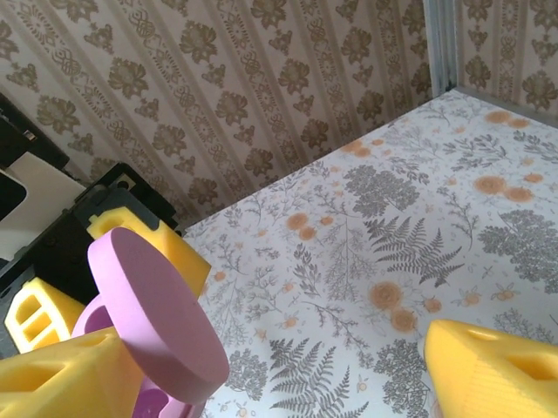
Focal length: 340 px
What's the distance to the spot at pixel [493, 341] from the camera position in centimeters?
It's roughly 7.5 centimeters from the lens.

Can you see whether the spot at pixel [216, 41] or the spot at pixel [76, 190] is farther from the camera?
The spot at pixel [216, 41] is more distant.

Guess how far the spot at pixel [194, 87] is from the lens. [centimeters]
I'd estimate 64.4 centimeters.

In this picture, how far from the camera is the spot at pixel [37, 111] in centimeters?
Roughly 58.8 centimeters.

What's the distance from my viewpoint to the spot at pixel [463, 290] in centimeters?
Depth: 40.4 centimeters.

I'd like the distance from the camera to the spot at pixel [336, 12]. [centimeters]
It's 64.3 centimeters away.

